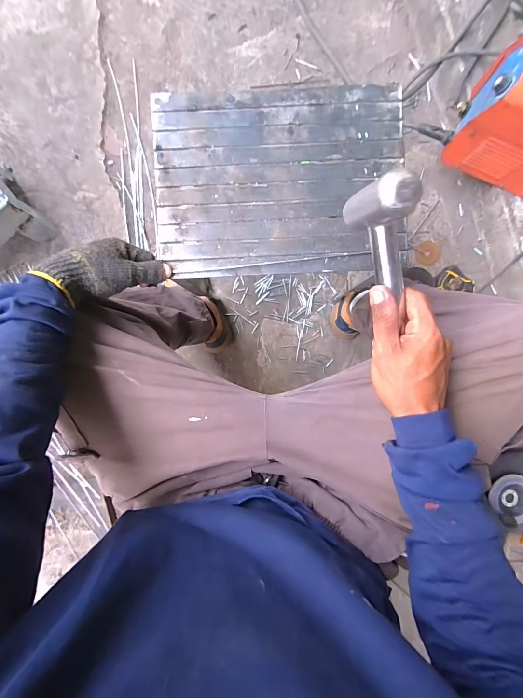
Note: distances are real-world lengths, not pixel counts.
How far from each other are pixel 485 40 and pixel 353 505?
3.332ft

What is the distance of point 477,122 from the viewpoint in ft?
1.878

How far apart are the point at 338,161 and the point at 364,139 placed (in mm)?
48

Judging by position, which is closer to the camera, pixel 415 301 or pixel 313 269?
pixel 415 301

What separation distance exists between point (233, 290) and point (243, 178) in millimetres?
407

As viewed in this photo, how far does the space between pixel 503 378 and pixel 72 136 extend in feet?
3.624

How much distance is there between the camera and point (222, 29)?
0.803 meters

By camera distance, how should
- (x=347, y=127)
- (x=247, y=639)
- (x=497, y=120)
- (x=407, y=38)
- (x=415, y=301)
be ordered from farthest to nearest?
(x=407, y=38) > (x=497, y=120) > (x=347, y=127) > (x=415, y=301) > (x=247, y=639)

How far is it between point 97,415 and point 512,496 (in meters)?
0.658

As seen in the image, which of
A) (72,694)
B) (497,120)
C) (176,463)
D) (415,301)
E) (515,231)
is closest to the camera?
(72,694)

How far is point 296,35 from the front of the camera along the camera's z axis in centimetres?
79.0

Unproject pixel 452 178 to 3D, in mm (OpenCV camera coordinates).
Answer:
(504, -448, 798)

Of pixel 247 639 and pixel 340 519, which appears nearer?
pixel 247 639

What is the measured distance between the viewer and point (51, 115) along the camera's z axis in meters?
0.830

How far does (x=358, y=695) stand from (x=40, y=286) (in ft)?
1.386

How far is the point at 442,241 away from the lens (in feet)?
2.661

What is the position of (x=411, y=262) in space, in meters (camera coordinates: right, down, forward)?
(0.399, -0.230, 0.804)

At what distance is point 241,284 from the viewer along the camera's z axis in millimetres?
814

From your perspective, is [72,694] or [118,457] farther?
[118,457]

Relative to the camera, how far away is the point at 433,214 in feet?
2.641

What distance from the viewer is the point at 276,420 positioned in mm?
381

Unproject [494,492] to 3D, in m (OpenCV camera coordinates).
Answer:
(0.388, 0.238, 0.504)

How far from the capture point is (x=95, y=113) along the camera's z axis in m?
0.816
